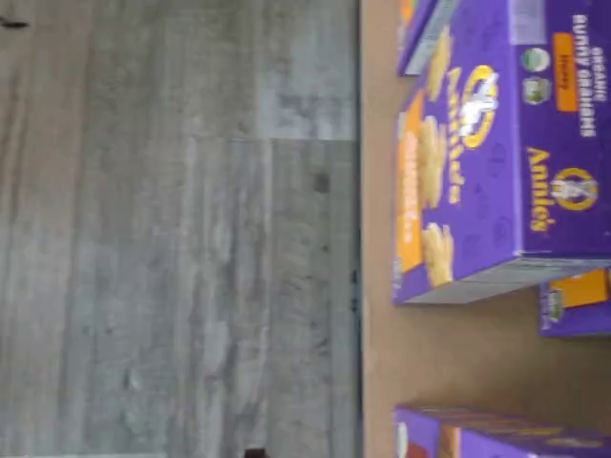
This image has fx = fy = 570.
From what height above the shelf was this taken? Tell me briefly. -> The camera is 396 mm above the shelf.
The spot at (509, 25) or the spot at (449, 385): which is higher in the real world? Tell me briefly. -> The one that's higher is the spot at (509, 25).
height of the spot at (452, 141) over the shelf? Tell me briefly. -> Relative to the shelf, the height of the spot at (452, 141) is 140 mm.
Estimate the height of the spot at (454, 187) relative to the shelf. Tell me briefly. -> Relative to the shelf, the height of the spot at (454, 187) is 141 mm.
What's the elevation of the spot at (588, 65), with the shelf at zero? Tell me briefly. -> Relative to the shelf, the height of the spot at (588, 65) is 201 mm.
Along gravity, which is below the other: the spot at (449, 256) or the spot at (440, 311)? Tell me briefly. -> Of the spot at (449, 256) and the spot at (440, 311), the spot at (440, 311) is lower.
